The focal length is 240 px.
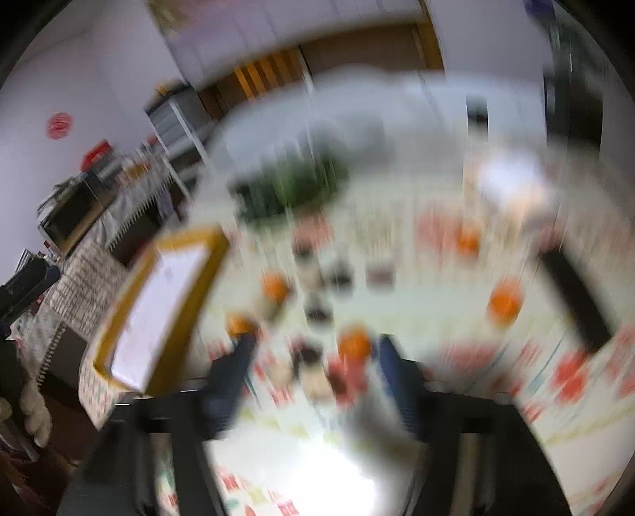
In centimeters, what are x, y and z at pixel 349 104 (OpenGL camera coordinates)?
(7.5, 35.4, -41.6)

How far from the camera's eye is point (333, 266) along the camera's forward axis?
0.32 m

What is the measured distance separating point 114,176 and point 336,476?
196.1cm

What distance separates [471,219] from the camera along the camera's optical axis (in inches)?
11.41

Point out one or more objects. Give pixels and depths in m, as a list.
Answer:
- orange (354, 345): 0.213 m
- tray (199, 278): 0.346 m

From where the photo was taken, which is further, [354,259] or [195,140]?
[195,140]

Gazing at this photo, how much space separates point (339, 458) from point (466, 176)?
1.304ft

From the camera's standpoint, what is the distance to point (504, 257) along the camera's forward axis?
0.23m

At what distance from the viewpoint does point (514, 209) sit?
21.5 cm

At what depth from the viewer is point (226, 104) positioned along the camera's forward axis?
1.38m

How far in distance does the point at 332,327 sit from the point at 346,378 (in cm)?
6.1

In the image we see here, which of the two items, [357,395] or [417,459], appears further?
[357,395]

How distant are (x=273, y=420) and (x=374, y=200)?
34.9 cm

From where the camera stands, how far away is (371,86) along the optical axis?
371 mm

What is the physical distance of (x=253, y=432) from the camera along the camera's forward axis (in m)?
0.20

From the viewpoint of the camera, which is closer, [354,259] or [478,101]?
[354,259]

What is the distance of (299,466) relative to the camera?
17.0 cm

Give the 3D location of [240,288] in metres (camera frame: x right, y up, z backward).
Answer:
(-0.107, -0.021, -0.347)
